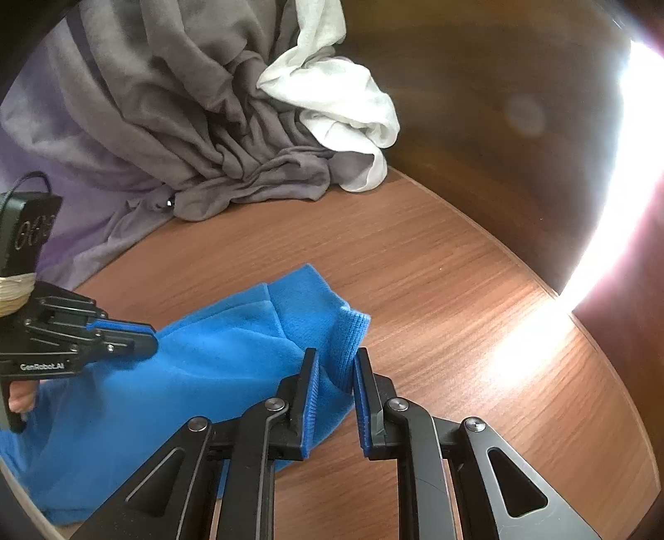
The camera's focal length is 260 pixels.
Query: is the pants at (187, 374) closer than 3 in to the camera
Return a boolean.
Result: false
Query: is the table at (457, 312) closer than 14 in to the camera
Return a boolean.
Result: true
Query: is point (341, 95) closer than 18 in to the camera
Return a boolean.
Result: true
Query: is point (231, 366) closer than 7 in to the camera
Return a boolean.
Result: true
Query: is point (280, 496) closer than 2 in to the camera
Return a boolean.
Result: false
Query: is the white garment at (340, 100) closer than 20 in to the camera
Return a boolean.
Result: true
